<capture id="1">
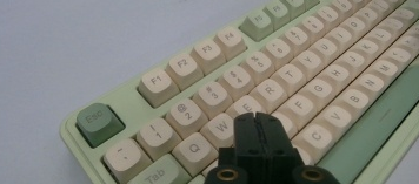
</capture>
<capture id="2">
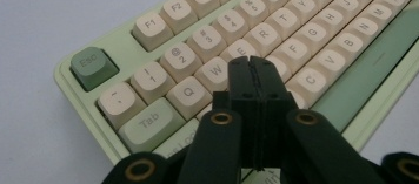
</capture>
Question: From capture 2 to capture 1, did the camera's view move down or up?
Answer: up

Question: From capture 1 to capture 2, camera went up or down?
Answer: down

